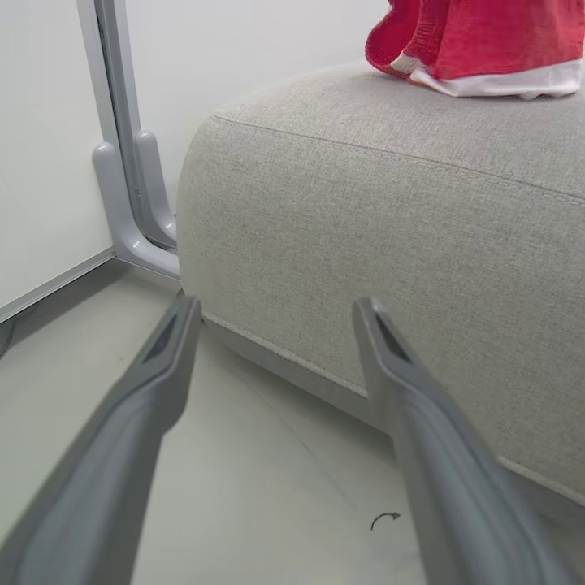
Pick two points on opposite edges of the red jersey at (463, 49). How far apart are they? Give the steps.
Actual span: about 17.0 cm
Endpoints: (365, 49), (583, 49)
Span in the image = 583 - 365 = 218 px
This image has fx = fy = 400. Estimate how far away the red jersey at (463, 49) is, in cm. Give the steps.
Depth = focal length * actual span / span in the image = 400 * 17.0 / 218 = 31.2 cm
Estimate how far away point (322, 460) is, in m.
0.45
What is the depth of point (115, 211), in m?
0.62
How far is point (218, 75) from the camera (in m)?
0.72
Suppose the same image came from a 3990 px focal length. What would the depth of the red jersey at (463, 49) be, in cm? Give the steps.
Depth = focal length * actual span / span in the image = 3990 * 17.0 / 218 = 311.1 cm
